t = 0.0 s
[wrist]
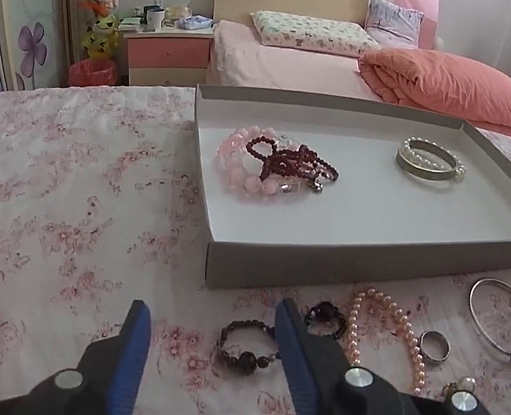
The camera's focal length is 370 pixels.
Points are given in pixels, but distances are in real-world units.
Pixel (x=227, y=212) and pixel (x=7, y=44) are 143.6 cm apart.
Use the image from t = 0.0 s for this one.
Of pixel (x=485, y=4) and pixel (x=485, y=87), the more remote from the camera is pixel (x=485, y=4).
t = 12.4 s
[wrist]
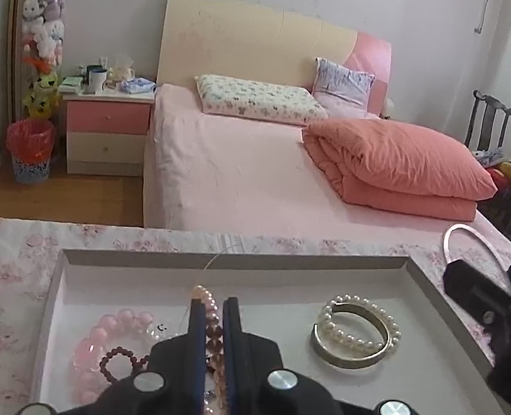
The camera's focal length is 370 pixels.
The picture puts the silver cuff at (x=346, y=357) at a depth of 25.3 cm.
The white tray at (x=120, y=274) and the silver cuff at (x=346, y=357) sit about 18.2 cm from each other.
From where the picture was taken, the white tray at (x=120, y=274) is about 25.8 cm away.
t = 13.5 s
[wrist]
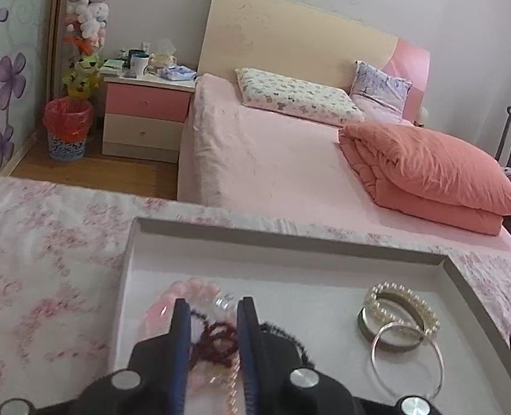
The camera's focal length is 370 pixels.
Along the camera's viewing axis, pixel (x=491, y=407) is 23.2 cm out.
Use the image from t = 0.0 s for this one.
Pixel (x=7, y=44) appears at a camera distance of 109.3 cm.
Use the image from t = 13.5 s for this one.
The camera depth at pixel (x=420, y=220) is 122.2 cm.
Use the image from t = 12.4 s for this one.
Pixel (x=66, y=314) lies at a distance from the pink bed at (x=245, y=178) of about 98.5 cm.
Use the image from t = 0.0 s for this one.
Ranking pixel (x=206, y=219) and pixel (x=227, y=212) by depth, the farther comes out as pixel (x=227, y=212).
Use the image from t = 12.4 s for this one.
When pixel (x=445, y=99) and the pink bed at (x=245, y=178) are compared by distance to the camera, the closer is the pink bed at (x=245, y=178).
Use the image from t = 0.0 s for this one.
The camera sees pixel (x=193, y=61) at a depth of 179.5 cm.
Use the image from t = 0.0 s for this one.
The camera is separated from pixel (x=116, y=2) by 173.8 cm.
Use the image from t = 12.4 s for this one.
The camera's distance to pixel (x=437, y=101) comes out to 259.6 cm.
